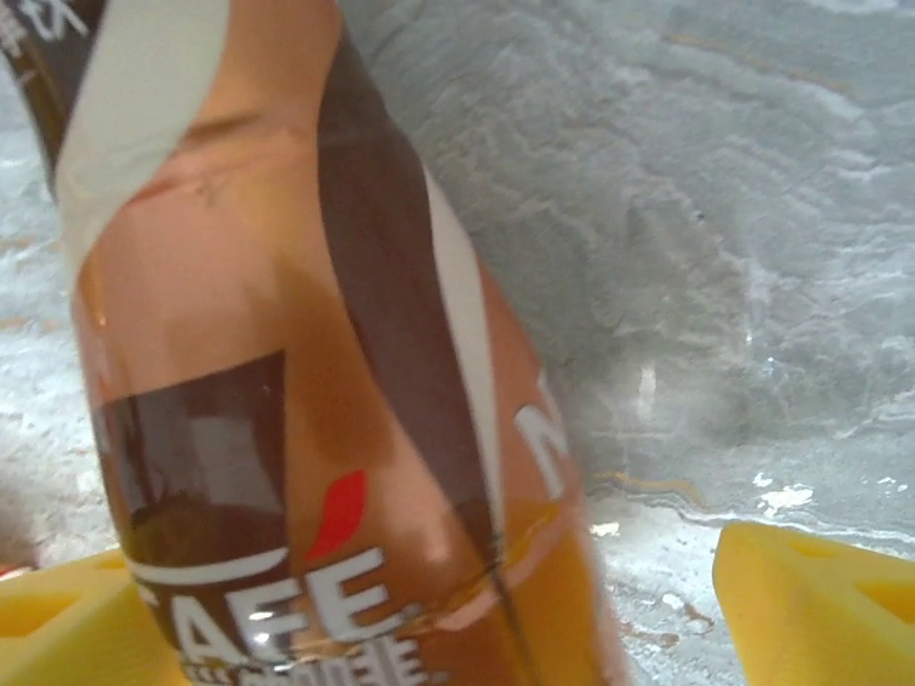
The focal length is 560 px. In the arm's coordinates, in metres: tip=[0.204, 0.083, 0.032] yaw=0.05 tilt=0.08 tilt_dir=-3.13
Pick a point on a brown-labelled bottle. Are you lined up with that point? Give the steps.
Brown-labelled bottle: at (315, 358)
Spot straight below the gripper: (472, 470)
Gap right in the picture: about -0.014 m
Gap up in the picture: about 0.047 m
Picture right, in the arm's axes = (cos(yaw), sin(yaw)) = (cos(0.05), sin(0.05)) = (0.999, 0.050)
Picture up, in the arm's axes = (-sin(yaw), cos(yaw)) = (-0.050, 0.999)
Move = gap right * picture right + gap up * picture up = -0.014 * (0.999, 0.050) + 0.047 * (-0.050, 0.999) = (-0.016, 0.046) m
Target = tip + move = (0.204, 0.083) + (-0.016, 0.046) = (0.188, 0.129) m
Length of the move = sqrt((-0.016)^2 + 0.046^2) = 0.049 m
Lined up (within 0.02 m)? 0.049 >= 0.02, so no
